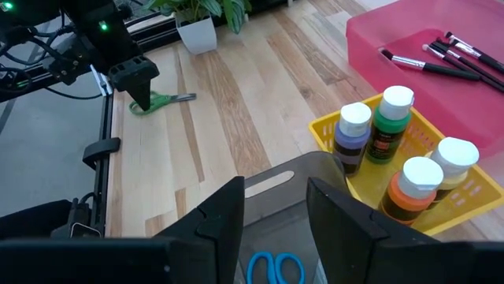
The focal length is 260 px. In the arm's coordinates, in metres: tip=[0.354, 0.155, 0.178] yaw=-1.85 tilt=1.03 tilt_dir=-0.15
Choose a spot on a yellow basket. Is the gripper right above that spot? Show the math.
Yellow basket: pixel (475, 197)
Going straight down, the gripper lands at: (302, 273)
Error right in the picture ~ 0.167 m
Error up in the picture ~ 0.052 m
Picture right, in the arm's axes = (cos(yaw), sin(yaw)) = (cos(-1.85), sin(-1.85)) = (-0.276, -0.961)
Picture up, in the arm's axes = (-sin(yaw), cos(yaw)) = (0.961, -0.276)
Move = error right * picture right + error up * picture up = 0.167 * (-0.276, -0.961) + 0.052 * (0.961, -0.276) = (0.004, -0.175) m
New position = tip + move = (0.354, 0.155) + (0.004, -0.175) = (0.358, -0.020) m
Distance to move = sqrt(0.004**2 + (-0.175)**2) = 0.175 m
Lined up (within 0.02 m)? 0.175 >= 0.02, so no
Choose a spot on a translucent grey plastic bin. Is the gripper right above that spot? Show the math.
Translucent grey plastic bin: pixel (277, 233)
Going straight down, the gripper lands at: (302, 273)
Error right in the picture ~ -0.023 m
Error up in the picture ~ 0.043 m
Picture right, in the arm's axes = (cos(yaw), sin(yaw)) = (cos(-1.85), sin(-1.85)) = (-0.276, -0.961)
Picture up, in the arm's axes = (-sin(yaw), cos(yaw)) = (0.961, -0.276)
Move = error right * picture right + error up * picture up = -0.023 * (-0.276, -0.961) + 0.043 * (0.961, -0.276) = (0.048, 0.010) m
New position = tip + move = (0.354, 0.155) + (0.048, 0.010) = (0.402, 0.165) m
Distance to move = sqrt(0.048**2 + 0.010**2) = 0.049 m
Lined up (within 0.02 m)? 0.049 >= 0.02, so no
